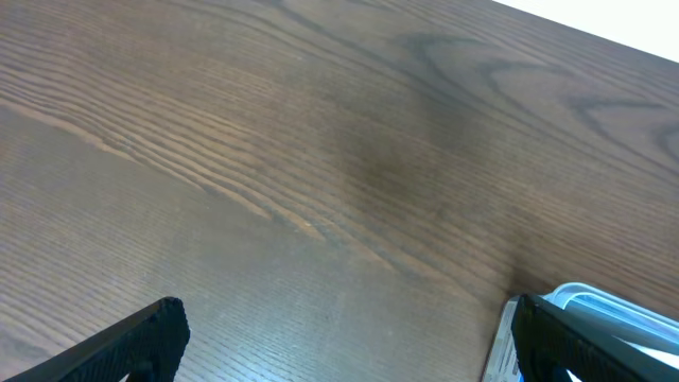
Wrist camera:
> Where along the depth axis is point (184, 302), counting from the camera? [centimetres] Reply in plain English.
Along the camera's viewing axis, point (184, 302) is 32.3 centimetres out.
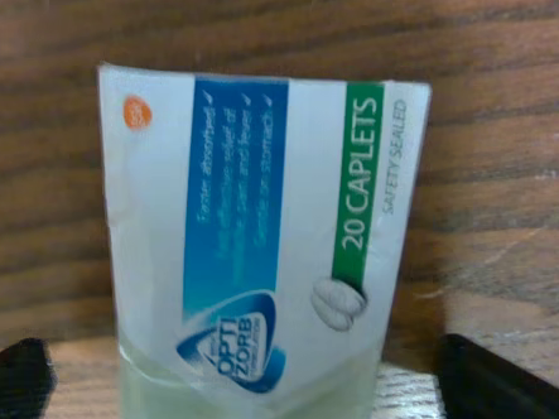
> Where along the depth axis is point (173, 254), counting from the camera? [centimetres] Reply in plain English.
Along the camera's viewing axis, point (173, 254) is 6.2 centimetres out.
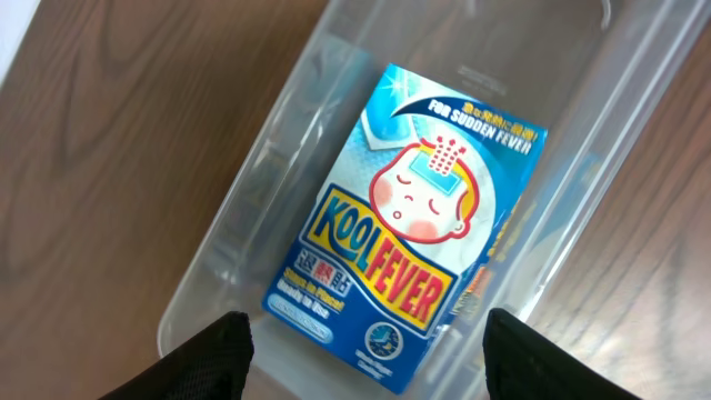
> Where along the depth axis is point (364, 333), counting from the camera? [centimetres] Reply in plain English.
Along the camera's viewing axis, point (364, 333) is 20.4 centimetres out.
